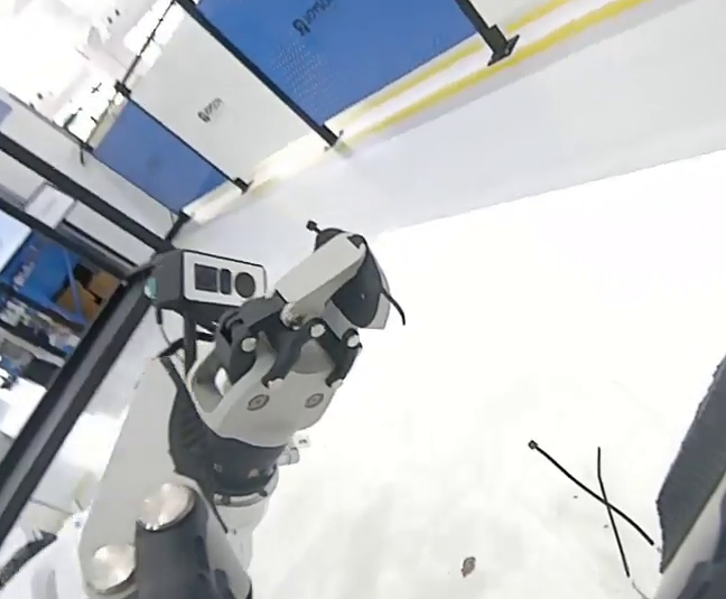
the table at (602, 501) range from camera ... 0.30 metres
the surface at (70, 161) distance to camera ... 4.37 metres
camera range gap the surface at (16, 37) over the surface at (463, 371) ... 4.41 metres
depth to the surface at (503, 96) ... 2.17 metres
